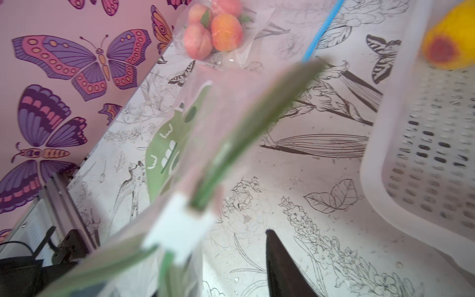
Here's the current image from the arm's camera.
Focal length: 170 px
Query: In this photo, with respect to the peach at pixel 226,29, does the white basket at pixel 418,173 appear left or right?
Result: Right
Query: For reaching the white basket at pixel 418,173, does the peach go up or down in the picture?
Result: Down
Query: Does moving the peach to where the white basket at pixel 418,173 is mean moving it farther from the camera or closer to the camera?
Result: Closer
